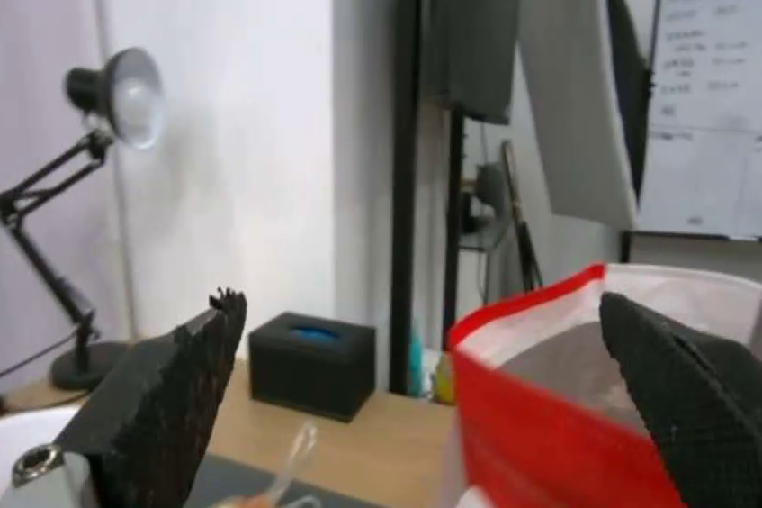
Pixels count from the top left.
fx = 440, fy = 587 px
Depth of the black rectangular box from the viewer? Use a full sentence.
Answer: From the viewpoint of this photo, the black rectangular box is 0.734 metres away.
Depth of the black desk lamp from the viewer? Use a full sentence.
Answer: From the viewpoint of this photo, the black desk lamp is 0.695 metres away.
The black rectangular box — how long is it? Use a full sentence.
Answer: The real-world length of the black rectangular box comes to approximately 0.228 metres.
